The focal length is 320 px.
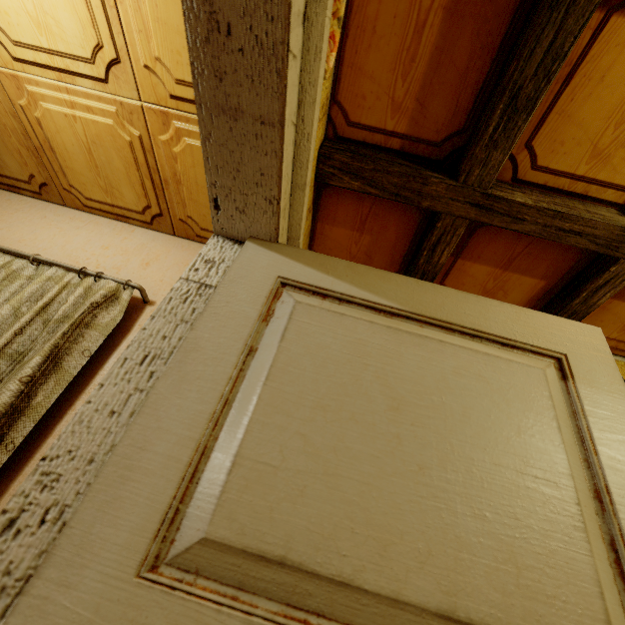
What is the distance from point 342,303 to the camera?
921mm

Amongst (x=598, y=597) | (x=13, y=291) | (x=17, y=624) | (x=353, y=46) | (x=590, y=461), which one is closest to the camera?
(x=17, y=624)

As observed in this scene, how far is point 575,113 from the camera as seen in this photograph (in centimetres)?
122

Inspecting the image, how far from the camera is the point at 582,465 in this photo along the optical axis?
0.71 m

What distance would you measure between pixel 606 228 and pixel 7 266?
9.84 ft

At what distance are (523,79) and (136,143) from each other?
186cm

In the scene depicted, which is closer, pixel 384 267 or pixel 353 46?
pixel 353 46

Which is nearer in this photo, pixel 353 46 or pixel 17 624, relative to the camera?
pixel 17 624

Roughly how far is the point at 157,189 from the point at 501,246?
6.70 feet

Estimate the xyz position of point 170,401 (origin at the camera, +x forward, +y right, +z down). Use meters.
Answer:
(0.66, -0.29, 0.18)

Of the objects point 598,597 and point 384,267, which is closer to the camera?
point 598,597

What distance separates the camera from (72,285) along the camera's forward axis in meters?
1.75

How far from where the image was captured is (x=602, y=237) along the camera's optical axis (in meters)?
1.42

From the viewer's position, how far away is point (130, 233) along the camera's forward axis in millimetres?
2216

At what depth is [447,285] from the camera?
1982 mm

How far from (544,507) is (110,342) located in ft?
6.08

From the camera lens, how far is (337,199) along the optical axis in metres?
1.74

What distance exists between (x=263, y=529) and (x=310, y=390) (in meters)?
0.27

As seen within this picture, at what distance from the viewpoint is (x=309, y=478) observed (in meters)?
0.60

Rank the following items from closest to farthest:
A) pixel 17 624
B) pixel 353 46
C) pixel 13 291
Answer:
pixel 17 624
pixel 353 46
pixel 13 291

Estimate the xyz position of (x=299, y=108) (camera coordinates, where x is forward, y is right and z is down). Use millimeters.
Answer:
(817, -34, -524)

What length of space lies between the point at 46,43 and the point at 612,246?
9.17 feet

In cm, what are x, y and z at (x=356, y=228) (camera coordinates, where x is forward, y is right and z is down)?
(184, 26, -49)
